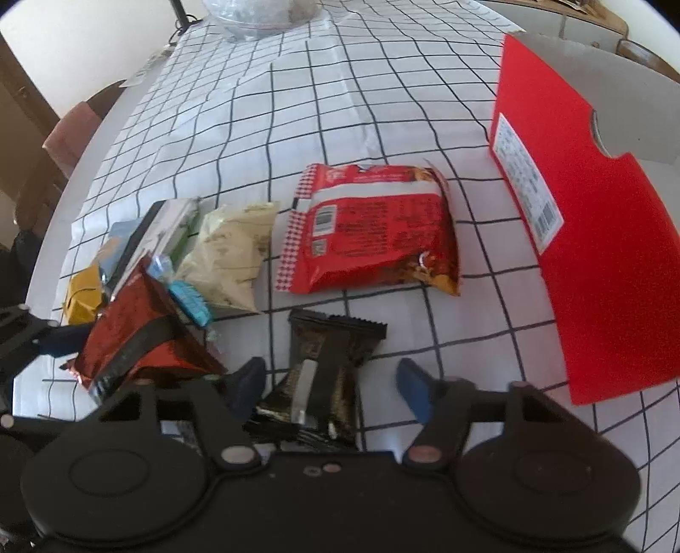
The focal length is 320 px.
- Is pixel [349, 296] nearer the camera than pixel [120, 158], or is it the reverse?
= pixel [349, 296]
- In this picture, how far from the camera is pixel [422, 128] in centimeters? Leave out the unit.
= 24
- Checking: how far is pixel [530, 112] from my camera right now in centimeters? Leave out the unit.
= 14
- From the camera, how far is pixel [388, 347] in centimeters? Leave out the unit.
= 17
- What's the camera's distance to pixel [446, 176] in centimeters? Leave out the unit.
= 22
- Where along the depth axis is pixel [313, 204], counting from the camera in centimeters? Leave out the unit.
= 20
